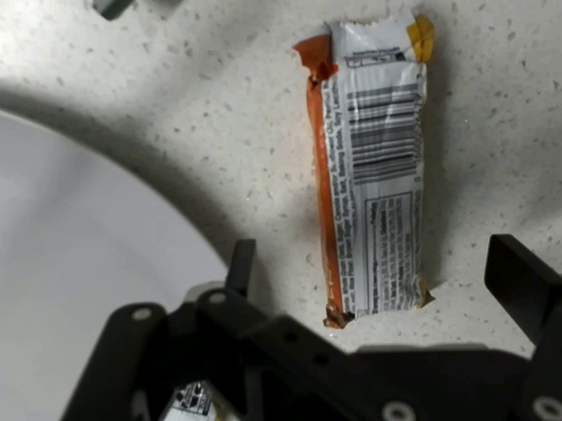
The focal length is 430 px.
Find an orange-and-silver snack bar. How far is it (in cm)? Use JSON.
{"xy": [373, 175], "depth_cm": 14.9}
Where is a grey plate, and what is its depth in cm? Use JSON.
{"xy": [60, 251], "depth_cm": 17.8}
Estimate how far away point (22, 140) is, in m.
0.15
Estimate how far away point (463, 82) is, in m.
0.16
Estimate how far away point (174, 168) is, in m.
0.17
